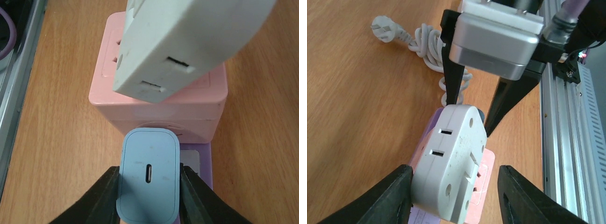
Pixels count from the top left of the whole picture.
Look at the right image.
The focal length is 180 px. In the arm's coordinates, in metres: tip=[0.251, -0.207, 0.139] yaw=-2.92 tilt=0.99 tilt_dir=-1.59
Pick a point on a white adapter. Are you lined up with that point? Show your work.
White adapter: at (450, 163)
Spot straight below the gripper: (456, 175)
Offset right in the image ~ -0.005 m
Offset up in the image ~ 0.004 m
Image right, in the arm's axes = (cos(yaw), sin(yaw)) = (cos(-2.92), sin(-2.92)) = (-0.976, -0.220)
Image up, in the arm's axes = (-sin(yaw), cos(yaw)) = (0.220, -0.976)
Move = offset right * image right + offset up * image up = -0.005 * (-0.976, -0.220) + 0.004 * (0.220, -0.976) = (0.006, -0.003) m
Target = tip + move = (0.251, -0.207) + (0.006, -0.003) = (0.257, -0.210) m
Length of the move = sqrt(0.006**2 + (-0.003)**2) = 0.007 m
Lined up (within 0.02 m)? 0.007 < 0.02, so yes
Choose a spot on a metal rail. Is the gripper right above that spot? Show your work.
Metal rail: at (561, 154)
Spot straight below the gripper: (456, 175)
Offset right in the image ~ 0.242 m
Offset up in the image ~ 0.068 m
Image right, in the arm's axes = (cos(yaw), sin(yaw)) = (cos(-2.92), sin(-2.92)) = (-0.976, -0.220)
Image up, in the arm's axes = (-sin(yaw), cos(yaw)) = (0.220, -0.976)
Move = offset right * image right + offset up * image up = 0.242 * (-0.976, -0.220) + 0.068 * (0.220, -0.976) = (-0.221, -0.120) m
Target = tip + move = (0.251, -0.207) + (-0.221, -0.120) = (0.030, -0.327) m
Length of the move = sqrt((-0.221)**2 + (-0.120)**2) = 0.251 m
Lined up (within 0.02 m)? 0.251 >= 0.02, so no
